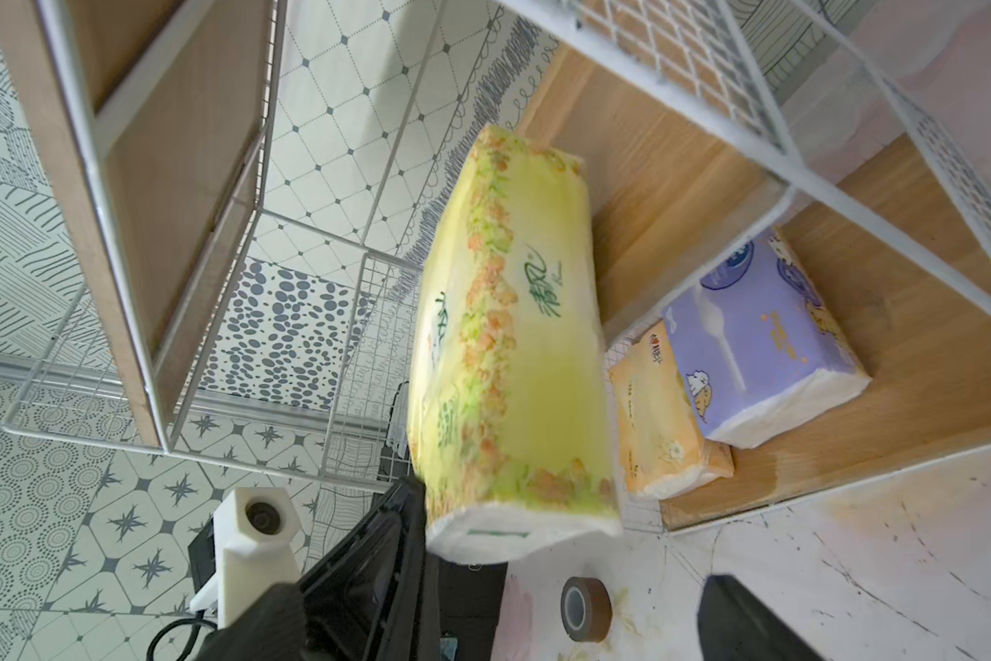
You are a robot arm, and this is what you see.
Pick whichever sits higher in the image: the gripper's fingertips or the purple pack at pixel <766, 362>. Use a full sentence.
The purple pack at pixel <766, 362> is higher in the image.
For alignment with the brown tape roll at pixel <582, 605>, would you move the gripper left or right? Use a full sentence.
To center on the brown tape roll at pixel <582, 605>, the arm must translate right.
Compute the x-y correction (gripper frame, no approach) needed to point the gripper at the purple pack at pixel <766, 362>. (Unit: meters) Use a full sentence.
Aligning the claw with the purple pack at pixel <766, 362> in gripper coordinates takes 0.175 m to the right and 0.059 m down.
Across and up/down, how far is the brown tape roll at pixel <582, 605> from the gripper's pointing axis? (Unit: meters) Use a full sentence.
Aligning the claw with the brown tape roll at pixel <582, 605> in the gripper's own frame takes 0.087 m to the right and 0.357 m down.
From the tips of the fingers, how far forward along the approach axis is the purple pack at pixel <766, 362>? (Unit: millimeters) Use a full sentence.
Measured along the approach axis, the fingertips are short of the purple pack at pixel <766, 362> by 204 mm.
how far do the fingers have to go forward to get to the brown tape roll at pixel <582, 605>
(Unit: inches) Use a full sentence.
The remaining forward travel before the fingers are even with the brown tape roll at pixel <582, 605> is 10.0 in.
